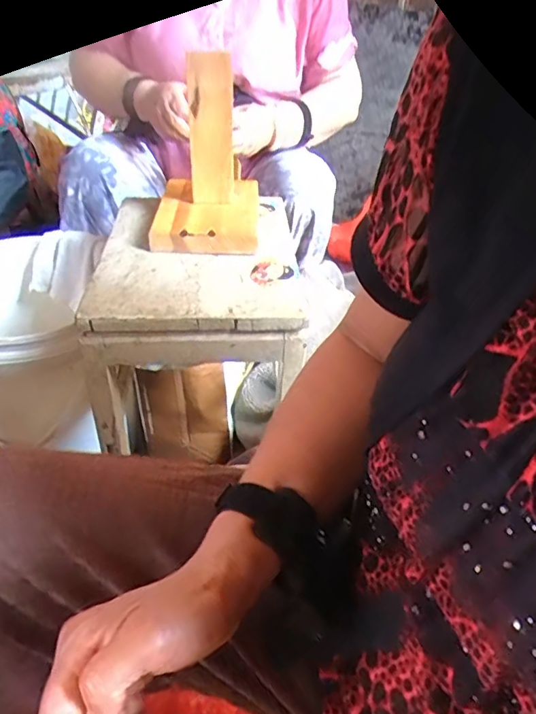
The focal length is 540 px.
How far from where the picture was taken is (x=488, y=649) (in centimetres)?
21.3

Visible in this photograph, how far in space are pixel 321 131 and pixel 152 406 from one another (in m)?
0.612

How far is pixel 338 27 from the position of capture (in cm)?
100.8

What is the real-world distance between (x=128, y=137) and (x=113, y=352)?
590mm

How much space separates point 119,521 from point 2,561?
2.89 inches

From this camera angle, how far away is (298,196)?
959 millimetres

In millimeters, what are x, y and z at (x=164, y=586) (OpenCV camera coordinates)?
(-54, 120, 282)

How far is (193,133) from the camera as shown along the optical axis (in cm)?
72.7

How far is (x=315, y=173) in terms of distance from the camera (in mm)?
996

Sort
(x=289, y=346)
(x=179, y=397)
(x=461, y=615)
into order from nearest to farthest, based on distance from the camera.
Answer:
(x=461, y=615)
(x=289, y=346)
(x=179, y=397)

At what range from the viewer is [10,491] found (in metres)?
0.352

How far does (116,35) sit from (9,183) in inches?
13.14

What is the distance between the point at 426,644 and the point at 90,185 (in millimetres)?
893

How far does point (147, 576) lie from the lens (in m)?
0.358

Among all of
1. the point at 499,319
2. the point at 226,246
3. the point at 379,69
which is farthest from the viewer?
the point at 379,69

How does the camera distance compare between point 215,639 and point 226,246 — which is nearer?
point 215,639

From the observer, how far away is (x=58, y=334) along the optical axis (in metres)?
0.720

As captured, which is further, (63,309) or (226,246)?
(63,309)

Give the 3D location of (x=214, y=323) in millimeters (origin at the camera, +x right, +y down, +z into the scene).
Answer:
(-59, -37, 594)

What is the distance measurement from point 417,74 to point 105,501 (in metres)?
0.320

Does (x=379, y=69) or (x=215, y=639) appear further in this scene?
(x=379, y=69)

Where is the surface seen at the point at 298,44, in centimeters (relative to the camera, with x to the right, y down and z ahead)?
(5.5, -56.8, 98.3)

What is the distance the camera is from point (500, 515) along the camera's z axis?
212 mm
